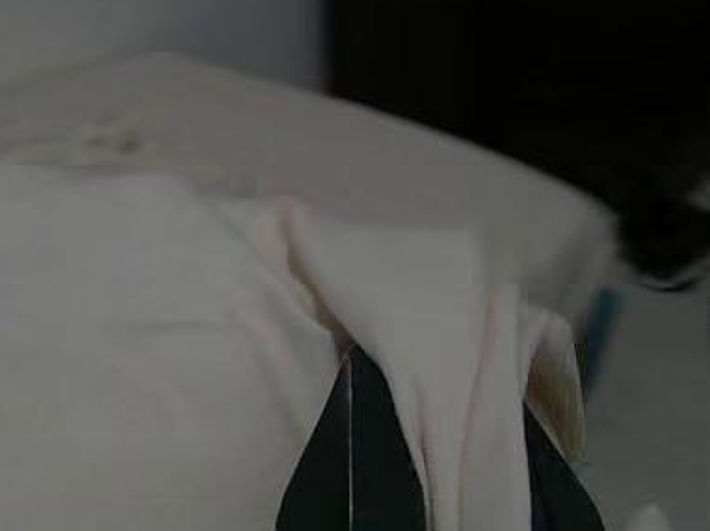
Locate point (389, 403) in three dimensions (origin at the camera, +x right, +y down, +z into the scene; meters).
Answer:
(0.004, 0.016, 0.088)

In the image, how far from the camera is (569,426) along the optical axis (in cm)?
11.5

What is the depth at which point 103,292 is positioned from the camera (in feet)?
0.451

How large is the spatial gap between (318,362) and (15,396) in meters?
0.047

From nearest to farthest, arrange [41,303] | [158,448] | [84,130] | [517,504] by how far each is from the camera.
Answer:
[517,504] → [158,448] → [41,303] → [84,130]

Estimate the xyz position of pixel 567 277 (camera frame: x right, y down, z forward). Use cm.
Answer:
(23.2, 1.3, 82.7)

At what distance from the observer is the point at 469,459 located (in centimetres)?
8.2

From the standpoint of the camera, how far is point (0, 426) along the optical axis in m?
0.111

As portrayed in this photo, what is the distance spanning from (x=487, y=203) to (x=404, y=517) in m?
0.811

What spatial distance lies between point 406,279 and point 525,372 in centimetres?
2.6

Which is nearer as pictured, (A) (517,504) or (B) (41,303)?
(A) (517,504)

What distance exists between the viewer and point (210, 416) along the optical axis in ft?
0.361

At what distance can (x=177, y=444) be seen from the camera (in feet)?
0.350

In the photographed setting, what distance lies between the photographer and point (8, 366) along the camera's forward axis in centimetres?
12.1

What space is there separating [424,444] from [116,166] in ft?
2.543

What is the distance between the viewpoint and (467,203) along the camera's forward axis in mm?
864

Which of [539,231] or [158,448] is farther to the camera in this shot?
[539,231]

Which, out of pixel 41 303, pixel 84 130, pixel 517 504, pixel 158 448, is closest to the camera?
pixel 517 504

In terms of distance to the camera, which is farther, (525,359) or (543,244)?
(543,244)

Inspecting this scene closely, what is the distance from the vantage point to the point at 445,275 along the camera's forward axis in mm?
115

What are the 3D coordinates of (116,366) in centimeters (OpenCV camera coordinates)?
(-3.8, 1.6, 12.1)

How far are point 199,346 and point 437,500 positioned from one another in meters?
0.056
